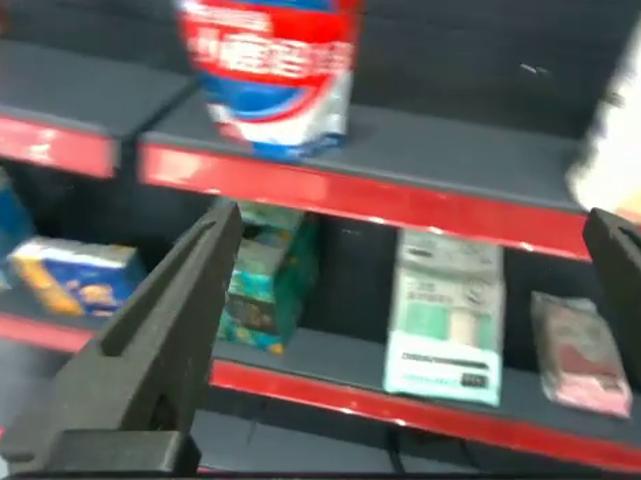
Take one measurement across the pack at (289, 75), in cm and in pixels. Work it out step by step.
True size ≈ 12.8 cm
Edges: (199, 75), (351, 75)
Size in pixels = 351 − 199 = 152 px
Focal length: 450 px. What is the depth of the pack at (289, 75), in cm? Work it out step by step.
Depth = focal length × true size ÷ size in pixels = 450 × 12.8 ÷ 152 = 37.9 cm
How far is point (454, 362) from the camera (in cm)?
66.0
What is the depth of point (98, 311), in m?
0.639
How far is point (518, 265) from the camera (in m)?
0.802
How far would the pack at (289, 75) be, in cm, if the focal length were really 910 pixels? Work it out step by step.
Depth = focal length × true size ÷ size in pixels = 910 × 12.8 ÷ 152 = 76.6 cm
